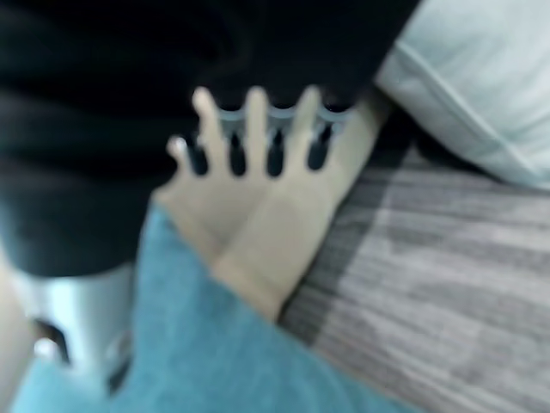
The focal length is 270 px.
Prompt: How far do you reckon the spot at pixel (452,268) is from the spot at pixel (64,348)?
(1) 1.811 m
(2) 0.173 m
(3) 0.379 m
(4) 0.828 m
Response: 3

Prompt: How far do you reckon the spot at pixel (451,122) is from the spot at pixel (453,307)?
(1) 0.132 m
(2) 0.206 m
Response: 2

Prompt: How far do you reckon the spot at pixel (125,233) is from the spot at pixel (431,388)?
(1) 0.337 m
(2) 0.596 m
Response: 1

